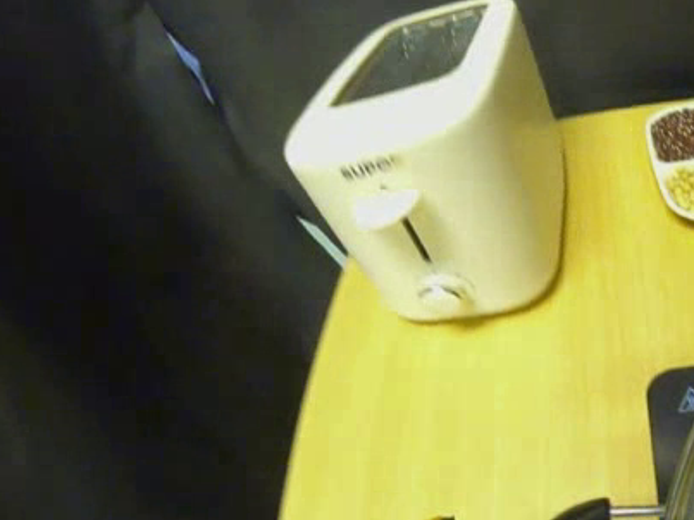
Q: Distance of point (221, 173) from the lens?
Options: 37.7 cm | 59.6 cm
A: 59.6 cm
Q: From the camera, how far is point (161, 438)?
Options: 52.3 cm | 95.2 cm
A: 52.3 cm
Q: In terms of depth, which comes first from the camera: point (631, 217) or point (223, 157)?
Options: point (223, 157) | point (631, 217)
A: point (631, 217)
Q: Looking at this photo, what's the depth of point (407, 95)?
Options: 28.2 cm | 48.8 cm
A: 28.2 cm
